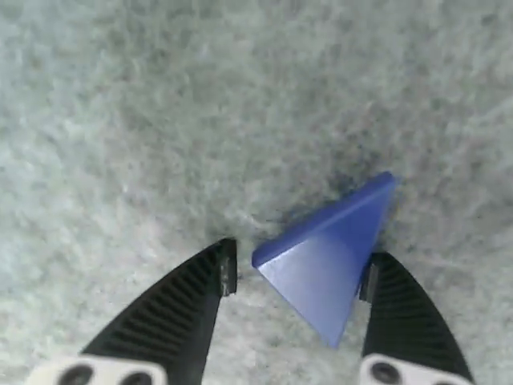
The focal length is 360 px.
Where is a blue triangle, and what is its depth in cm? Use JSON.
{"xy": [314, 264], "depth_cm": 10.9}
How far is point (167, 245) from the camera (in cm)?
11.7
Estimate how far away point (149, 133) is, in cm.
10.2
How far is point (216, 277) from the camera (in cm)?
10.8
